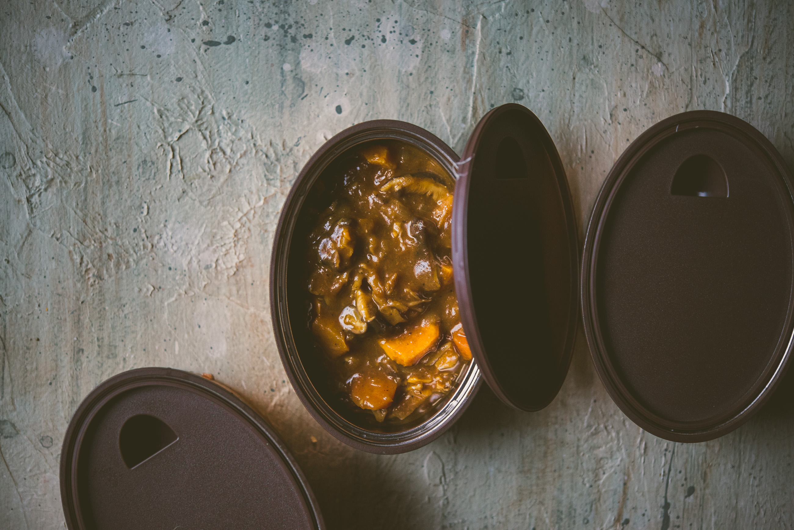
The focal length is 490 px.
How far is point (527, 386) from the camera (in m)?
0.25
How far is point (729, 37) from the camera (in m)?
0.31
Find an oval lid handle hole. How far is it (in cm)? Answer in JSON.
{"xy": [144, 438], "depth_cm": 29.0}
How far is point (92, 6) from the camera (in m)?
0.30
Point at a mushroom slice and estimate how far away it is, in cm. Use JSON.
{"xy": [417, 186], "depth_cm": 26.4}
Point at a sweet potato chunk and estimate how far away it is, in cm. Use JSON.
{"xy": [412, 343], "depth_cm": 26.2}
